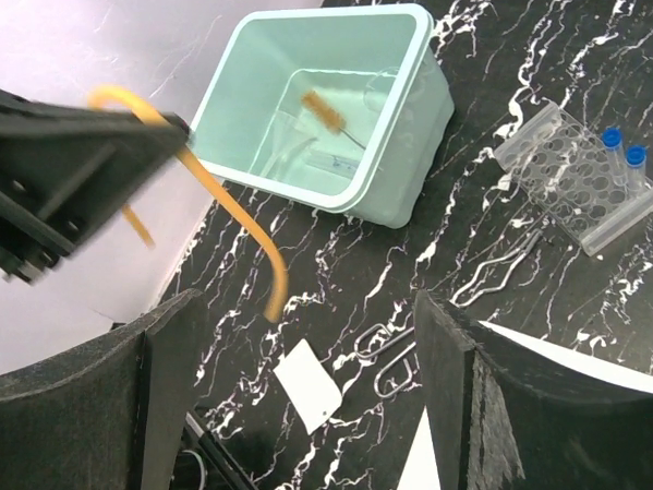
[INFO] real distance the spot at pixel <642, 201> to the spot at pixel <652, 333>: 11.0 cm.
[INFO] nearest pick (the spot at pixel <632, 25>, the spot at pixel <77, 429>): The spot at pixel <77, 429>.
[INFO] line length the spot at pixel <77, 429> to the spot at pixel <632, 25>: 58.1 cm.
